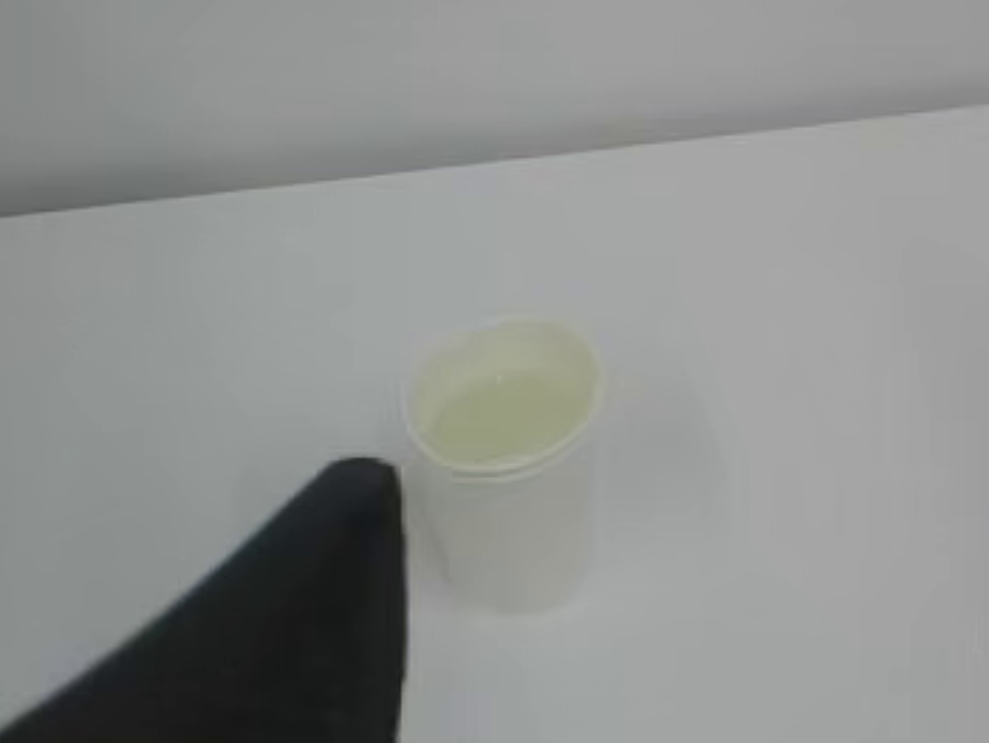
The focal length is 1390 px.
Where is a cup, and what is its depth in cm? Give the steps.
Location: (498, 408)
Opposite edges: (504, 323), (504, 611)
Size in pixels = 611 − 323 = 288 px
Actual size ≈ 9.5 cm
Depth = focal length × actual size ÷ size in pixels = 1390 × 9.5 ÷ 288 = 45.9 cm
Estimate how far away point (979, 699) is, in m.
0.438
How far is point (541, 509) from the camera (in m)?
0.429
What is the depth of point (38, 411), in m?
0.567
